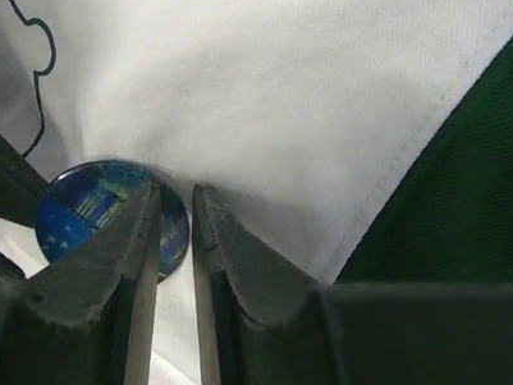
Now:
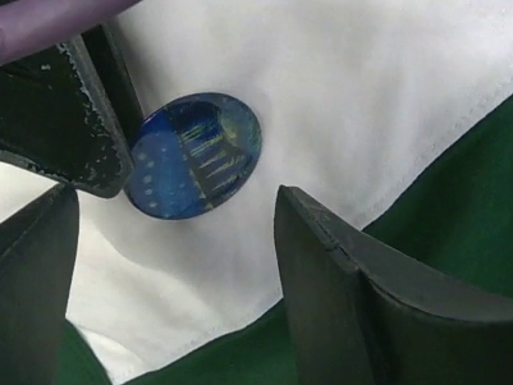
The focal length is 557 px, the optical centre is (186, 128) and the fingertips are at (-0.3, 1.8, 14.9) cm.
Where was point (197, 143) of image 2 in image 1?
[99, 215]
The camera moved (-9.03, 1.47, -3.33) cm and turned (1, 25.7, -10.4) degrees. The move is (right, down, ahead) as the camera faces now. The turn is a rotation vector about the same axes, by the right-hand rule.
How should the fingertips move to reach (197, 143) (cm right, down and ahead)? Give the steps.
Same point in image 1: (99, 215)
Lens distortion: small
Corrected for the turn = (99, 215) rotated by (-1, -25.7, 10.4) degrees = (-217, 197)
Shift in x = -217 − 197 = -414 px
Pixels from centre = -217 − 186 = -403 px
Depth = (focal length × move right − pixels from centre × move ahead) / shift = (557 × (-9.03) − (-403) × (-3.33)) / (-414) = (-5029.71 − 1341.99) / (-414) = -6371.7 / (-414) = 15.4 cm
Right of the camera = (x − centre x) × depth / focal length = (197 − 186) × 15.4 / 557 = 0.3 cm
Down from the camera = (y − centre y) × depth / focal length = (143 − 128) × 15.4 / 557 = 0.4 cm
Offset = (right, down, depth) − fingertips = (0.3, 0.4, 15.4) − (-0.3, 1.8, 14.9) = (0.6, -1.4, 0.5) cm
Between the fingers? maybe
